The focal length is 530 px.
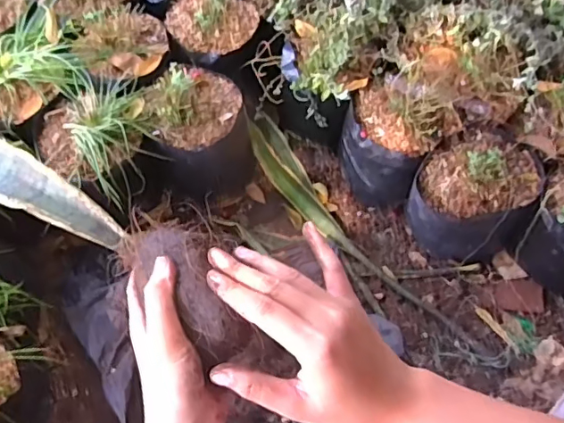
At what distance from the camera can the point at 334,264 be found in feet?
1.158

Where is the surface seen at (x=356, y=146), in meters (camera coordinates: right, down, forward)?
(0.109, -0.095, 0.775)

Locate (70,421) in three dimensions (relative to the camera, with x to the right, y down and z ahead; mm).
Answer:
(-300, 297, 736)

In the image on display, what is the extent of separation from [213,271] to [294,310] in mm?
56

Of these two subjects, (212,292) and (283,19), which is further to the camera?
(283,19)

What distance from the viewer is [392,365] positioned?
33.9 cm

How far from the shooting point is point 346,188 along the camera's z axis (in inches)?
34.70

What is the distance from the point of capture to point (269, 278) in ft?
1.086

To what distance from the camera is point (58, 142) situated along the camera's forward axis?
2.389 ft

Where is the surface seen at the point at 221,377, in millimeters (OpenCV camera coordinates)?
(-37, 102, 321)

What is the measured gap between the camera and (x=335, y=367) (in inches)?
12.04

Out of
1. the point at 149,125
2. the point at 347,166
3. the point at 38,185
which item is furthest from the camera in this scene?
the point at 347,166

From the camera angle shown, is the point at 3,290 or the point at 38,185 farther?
the point at 3,290

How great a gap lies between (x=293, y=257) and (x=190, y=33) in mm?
390

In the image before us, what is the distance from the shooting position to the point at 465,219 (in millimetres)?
702

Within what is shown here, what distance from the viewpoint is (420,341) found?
0.772 meters

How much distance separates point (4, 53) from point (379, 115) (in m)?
0.566

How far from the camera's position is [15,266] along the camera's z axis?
2.547ft

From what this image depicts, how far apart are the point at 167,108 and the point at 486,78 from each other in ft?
1.497

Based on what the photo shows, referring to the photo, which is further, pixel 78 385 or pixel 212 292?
pixel 78 385

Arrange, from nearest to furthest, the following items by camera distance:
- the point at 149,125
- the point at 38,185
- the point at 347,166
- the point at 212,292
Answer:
the point at 212,292
the point at 38,185
the point at 149,125
the point at 347,166

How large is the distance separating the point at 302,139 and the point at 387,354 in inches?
23.54

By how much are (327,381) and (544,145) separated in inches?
22.24
